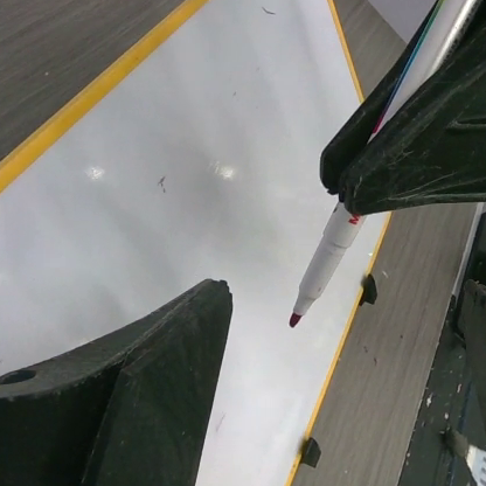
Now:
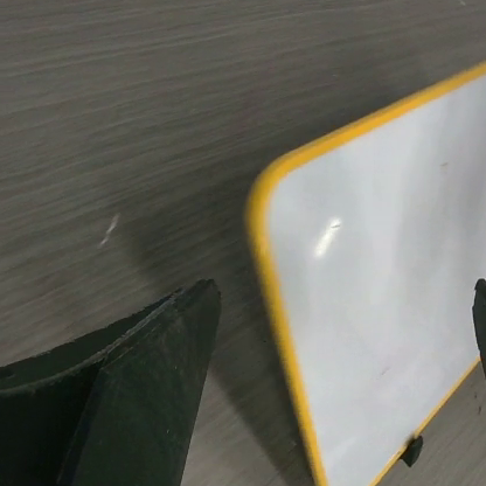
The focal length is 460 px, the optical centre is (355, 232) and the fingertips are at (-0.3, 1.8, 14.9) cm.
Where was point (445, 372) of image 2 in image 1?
[314, 364]
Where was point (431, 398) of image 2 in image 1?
[308, 395]
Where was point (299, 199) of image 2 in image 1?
out of view
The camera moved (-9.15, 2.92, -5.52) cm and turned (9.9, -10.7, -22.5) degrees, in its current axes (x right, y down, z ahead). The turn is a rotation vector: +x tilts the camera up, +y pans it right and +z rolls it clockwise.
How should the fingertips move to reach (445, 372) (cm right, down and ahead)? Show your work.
Match in image 1: (314, 364)
Lens distortion: small
Without the rotation = (314, 364) rotated by (-9.9, 10.7, 22.5) degrees = (332, 441)
Shift in x = 332 - 445 = -113 px
Pixels from centre = 332 - 355 = -23 px
Depth = (focal length × move right - pixels from centre × move ahead) / shift = (460 × (-9.15) - (-23) × (-5.52)) / (-113) = (-4209 - 126.96) / (-113) = -4335.96 / (-113) = 38.4 cm
Right of the camera = (x - centre x) × depth / focal length = (445 - 355) × 38.4 / 460 = 7.5 cm
Down from the camera = (y - centre y) × depth / focal length = (372 - 232) × 38.4 / 460 = 11.7 cm
From the fingertips = (right, down, depth) - fingertips = (7.5, 11.7, 38.4) - (-0.3, 1.8, 14.9) = (7.8, 9.9, 23.5) cm
If I closed now, would that point be between the fingertips? no
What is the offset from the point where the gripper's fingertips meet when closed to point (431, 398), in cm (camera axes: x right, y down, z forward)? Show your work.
Match in image 1: (308, 395)
Lens distortion: small
Without the rotation = (308, 395) rotated by (-9.9, 10.7, 22.5) degrees = (313, 470)
Shift in x = 313 - 431 = -118 px
Pixels from centre = 313 - 355 = -42 px
Depth = (focal length × move right - pixels from centre × move ahead) / shift = (460 × (-9.15) - (-42) × (-5.52)) / (-118) = (-4209 - 231.84) / (-118) = -4440.84 / (-118) = 37.6 cm
Right of the camera ≈ 6.3 cm
Down from the camera ≈ 13.7 cm
From the fingertips = (right, down, depth) - fingertips = (6.3, 13.7, 37.6) - (-0.3, 1.8, 14.9) = (6.6, 11.9, 22.7) cm
If I closed now, would that point be between the fingertips? no
